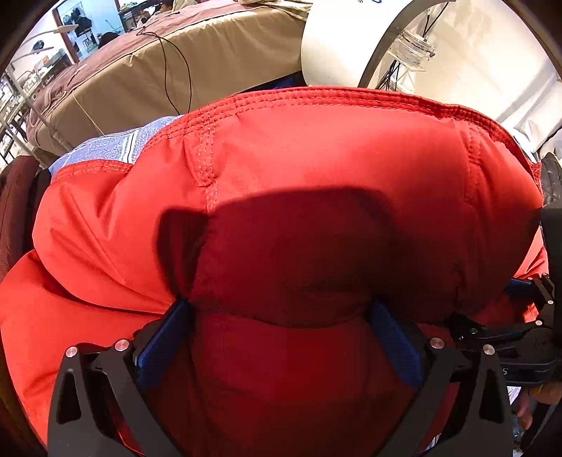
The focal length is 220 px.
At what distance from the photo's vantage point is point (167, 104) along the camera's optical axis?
700 mm

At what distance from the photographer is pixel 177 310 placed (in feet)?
0.303

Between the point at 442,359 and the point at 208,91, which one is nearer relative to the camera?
the point at 442,359

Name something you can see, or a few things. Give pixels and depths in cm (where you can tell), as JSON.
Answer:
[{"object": "puffy red jacket", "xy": [316, 183]}, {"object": "tan covered bed", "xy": [175, 70], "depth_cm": 58.0}]

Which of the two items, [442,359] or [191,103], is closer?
[442,359]

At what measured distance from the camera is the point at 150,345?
6.5 cm

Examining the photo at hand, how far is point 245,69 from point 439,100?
98.8cm

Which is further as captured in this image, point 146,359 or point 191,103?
point 191,103

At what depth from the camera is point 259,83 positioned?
0.889 meters

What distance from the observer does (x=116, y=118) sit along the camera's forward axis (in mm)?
591

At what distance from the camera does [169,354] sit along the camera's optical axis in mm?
78

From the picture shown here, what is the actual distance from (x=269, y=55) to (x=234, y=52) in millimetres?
181

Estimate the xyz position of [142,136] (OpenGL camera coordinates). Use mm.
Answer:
(-182, 130, -219)

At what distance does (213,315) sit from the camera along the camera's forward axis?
0.108 m

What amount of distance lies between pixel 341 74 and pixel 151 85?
28.86 inches

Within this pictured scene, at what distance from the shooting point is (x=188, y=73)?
0.630 m

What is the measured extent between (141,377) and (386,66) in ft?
3.183

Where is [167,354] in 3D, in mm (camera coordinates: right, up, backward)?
(-51, -54, -77)
